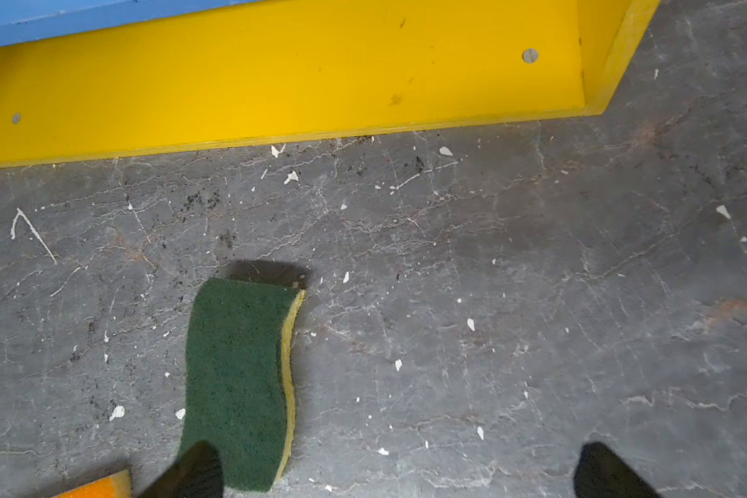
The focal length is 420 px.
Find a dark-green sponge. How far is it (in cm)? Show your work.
Position in the image: (240, 398)
Edges: (186, 381), (292, 389)
Size in the image = √((292 − 186)² + (389 − 381)²) = 106 px
True size ≈ 6.8 cm
Distance = focal length × true size / size in the image = 420 × 6.8 / 106 = 26.9 cm
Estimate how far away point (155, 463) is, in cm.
28.5
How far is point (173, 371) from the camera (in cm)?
29.6
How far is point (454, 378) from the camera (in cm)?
25.1
